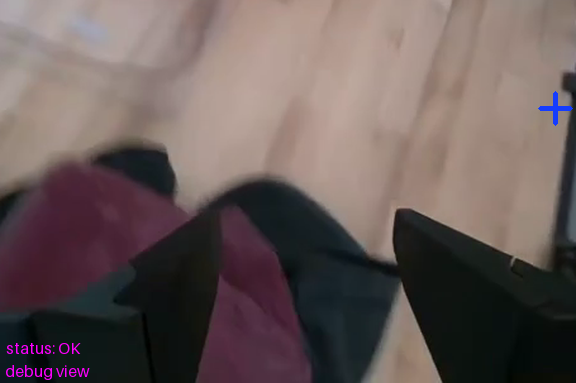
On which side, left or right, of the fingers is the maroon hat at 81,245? Left
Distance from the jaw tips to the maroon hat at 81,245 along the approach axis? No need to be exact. Approximately 10 centimeters
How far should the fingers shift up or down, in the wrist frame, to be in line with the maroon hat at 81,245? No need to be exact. Down 7 centimeters
